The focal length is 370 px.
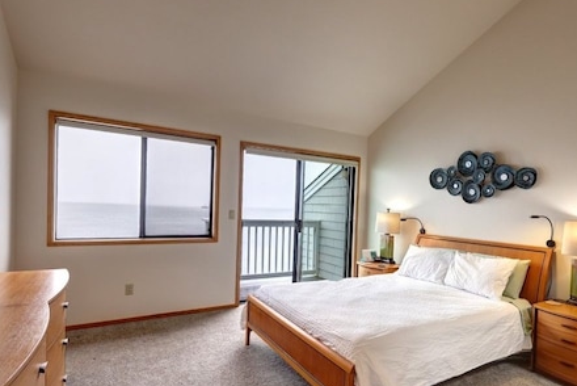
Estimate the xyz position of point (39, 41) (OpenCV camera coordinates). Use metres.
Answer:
(-1.98, -1.21, 3.40)

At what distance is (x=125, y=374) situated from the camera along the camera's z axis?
9.13ft

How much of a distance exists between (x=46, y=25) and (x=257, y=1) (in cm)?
165

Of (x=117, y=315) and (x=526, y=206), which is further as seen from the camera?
(x=117, y=315)

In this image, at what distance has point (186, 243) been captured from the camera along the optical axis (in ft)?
13.8

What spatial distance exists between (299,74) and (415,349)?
2.97m

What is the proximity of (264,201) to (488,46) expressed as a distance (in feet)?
11.7

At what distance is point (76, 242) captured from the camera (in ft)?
12.4

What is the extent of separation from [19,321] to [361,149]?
14.6 feet

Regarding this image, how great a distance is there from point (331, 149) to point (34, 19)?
3186 mm

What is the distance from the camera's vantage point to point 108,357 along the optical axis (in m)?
3.07

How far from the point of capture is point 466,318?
240cm

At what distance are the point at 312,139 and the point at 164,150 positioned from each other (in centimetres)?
179

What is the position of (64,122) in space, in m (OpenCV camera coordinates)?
(-2.04, -0.63, 3.81)

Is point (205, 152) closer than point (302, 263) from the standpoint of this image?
Yes

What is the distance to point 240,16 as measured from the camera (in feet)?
10.9

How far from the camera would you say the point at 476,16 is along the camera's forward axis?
11.8 ft

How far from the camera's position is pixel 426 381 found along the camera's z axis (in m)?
2.08

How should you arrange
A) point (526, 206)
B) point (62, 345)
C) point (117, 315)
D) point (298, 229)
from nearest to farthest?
point (62, 345)
point (526, 206)
point (117, 315)
point (298, 229)

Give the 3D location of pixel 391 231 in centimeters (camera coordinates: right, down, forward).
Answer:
(131, 49, 450)

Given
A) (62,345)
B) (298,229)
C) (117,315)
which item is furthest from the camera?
(298,229)

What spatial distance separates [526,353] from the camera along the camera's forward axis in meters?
2.93

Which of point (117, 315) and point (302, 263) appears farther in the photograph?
point (302, 263)
